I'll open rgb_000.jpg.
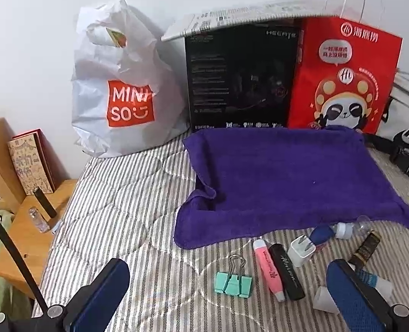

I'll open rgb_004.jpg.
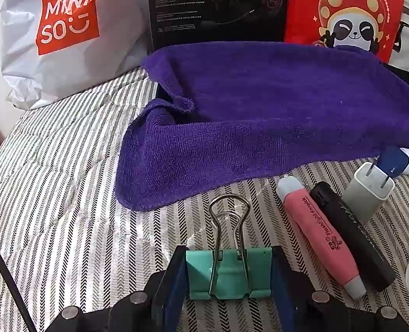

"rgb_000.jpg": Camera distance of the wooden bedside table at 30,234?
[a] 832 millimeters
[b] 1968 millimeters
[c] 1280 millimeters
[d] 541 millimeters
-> d
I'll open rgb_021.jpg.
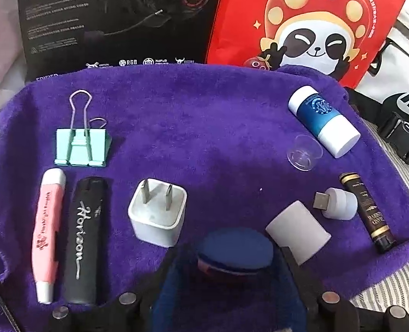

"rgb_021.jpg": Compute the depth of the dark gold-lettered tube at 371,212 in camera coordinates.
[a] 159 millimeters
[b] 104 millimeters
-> a
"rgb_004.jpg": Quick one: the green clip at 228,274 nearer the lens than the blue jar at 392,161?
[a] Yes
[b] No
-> a
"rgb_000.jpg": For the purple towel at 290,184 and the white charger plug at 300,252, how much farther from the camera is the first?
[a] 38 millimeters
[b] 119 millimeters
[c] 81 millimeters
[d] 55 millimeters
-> b
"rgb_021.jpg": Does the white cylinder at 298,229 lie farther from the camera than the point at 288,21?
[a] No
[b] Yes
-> a
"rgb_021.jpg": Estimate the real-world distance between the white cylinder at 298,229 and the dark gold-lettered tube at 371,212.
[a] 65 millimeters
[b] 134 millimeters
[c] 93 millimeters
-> c
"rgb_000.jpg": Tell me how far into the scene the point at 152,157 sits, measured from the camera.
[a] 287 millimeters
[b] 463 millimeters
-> b
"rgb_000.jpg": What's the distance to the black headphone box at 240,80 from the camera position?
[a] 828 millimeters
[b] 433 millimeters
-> b
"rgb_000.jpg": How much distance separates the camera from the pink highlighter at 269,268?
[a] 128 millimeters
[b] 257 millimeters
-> b
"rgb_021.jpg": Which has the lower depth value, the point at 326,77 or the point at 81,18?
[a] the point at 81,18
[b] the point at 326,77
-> a
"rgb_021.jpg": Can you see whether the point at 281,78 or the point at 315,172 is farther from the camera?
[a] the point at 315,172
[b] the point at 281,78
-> b
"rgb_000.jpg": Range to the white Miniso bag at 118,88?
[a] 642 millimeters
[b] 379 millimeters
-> b
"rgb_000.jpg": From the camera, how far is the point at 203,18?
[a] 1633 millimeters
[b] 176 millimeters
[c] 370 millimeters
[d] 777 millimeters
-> c
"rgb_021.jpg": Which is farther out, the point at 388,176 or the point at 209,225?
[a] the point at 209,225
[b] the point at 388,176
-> b
